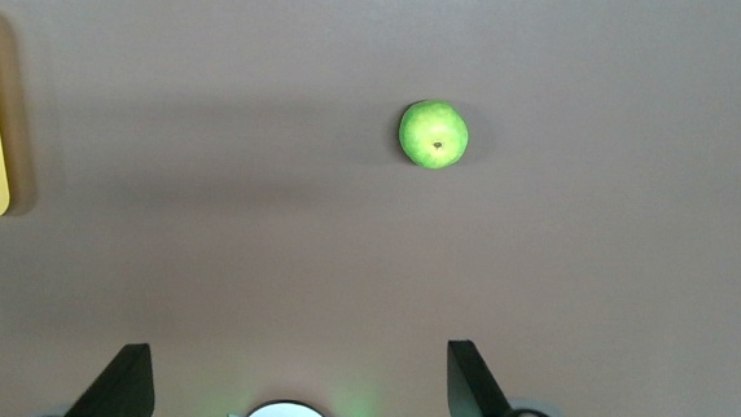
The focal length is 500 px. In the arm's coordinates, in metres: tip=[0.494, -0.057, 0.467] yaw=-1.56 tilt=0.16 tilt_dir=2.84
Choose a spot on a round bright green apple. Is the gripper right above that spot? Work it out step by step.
Round bright green apple: pixel (432, 127)
Spot straight below the gripper: (339, 116)
Error right in the image ≈ 0.105 m
Error up in the image ≈ -0.002 m
Image right, in the arm's axes = (cos(yaw), sin(yaw)) = (cos(-1.56), sin(-1.56)) = (0.011, -1.000)
Image up, in the arm's axes = (-sin(yaw), cos(yaw)) = (1.000, 0.011)
Move = error right * image right + error up * image up = 0.105 * (0.011, -1.000) + (-0.002) * (1.000, 0.011) = (-0.001, -0.105) m
Goal = tip + move = (0.494, -0.057) + (-0.001, -0.105) = (0.493, -0.162) m
Distance to move = sqrt((-0.001)^2 + (-0.105)^2) = 0.105 m
Lined up (within 0.02 m)? 0.105 >= 0.02, so no
